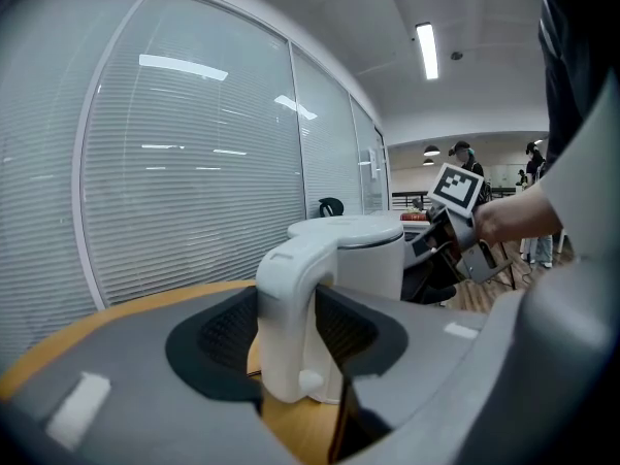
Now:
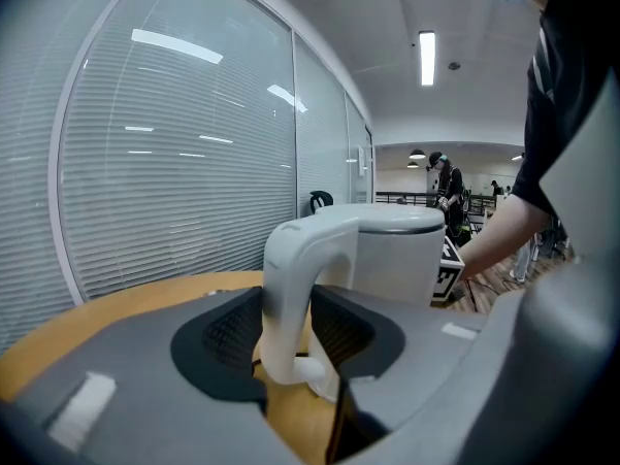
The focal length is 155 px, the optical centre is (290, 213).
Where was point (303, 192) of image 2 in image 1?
[313, 199]
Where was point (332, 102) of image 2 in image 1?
[338, 106]
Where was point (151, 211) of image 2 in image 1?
[168, 224]
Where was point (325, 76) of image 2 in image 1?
[329, 82]
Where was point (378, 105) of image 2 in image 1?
[386, 104]
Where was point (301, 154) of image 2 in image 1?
[310, 161]
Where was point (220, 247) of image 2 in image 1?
[234, 255]
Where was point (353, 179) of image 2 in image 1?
[365, 183]
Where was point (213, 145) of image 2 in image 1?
[225, 158]
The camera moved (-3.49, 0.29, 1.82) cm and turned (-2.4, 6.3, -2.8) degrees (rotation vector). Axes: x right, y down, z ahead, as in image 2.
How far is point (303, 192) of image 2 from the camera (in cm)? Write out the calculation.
In image 1: (313, 199)
Lens distortion: small
With the camera's turn undone = (313, 199) rotated by (2.4, -6.3, 2.8) degrees = (297, 193)
Disparity in x = 297 - 303 = -6 px, too small to triangulate
Depth ≈ 105.6 cm
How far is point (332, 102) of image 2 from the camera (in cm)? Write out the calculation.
In image 1: (338, 106)
Lens distortion: too large to triangulate
Depth ≈ 142.0 cm
